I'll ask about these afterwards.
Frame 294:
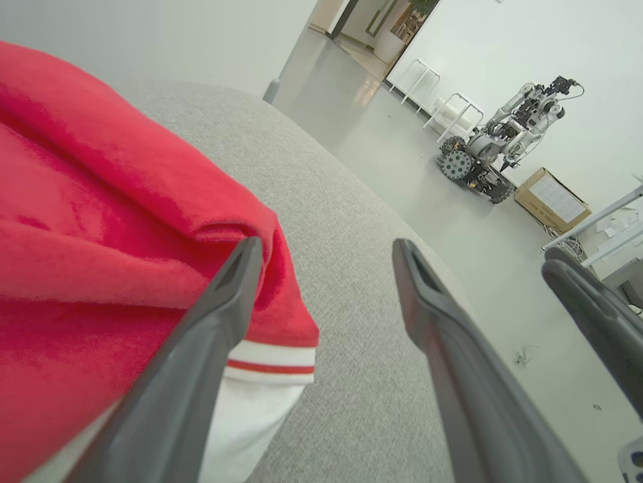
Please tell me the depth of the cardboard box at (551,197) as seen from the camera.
305.8 cm
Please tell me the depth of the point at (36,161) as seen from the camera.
9.7 cm
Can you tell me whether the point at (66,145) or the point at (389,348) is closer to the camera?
The point at (66,145)
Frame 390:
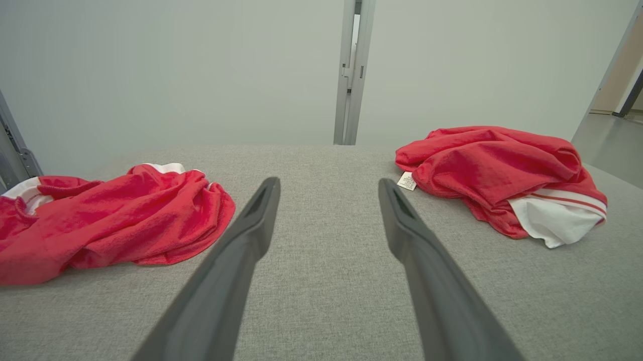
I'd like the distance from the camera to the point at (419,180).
35.5 cm
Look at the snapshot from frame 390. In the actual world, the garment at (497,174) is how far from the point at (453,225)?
8.0 cm
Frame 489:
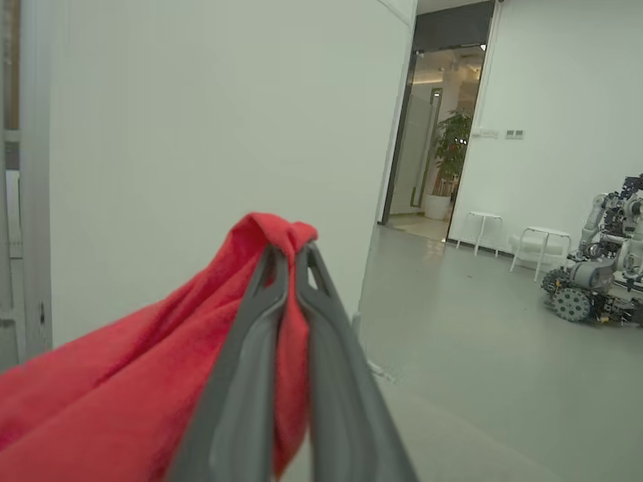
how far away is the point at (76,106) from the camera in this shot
43.6 cm
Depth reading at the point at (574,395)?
157.6 cm
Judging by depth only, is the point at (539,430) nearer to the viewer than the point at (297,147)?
No
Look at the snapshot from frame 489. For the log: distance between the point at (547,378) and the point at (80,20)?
213.2 cm
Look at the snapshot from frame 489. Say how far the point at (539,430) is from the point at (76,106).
171.6 cm
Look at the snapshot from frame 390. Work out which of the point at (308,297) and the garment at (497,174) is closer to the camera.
The point at (308,297)
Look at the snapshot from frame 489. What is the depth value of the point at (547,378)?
167.8 cm
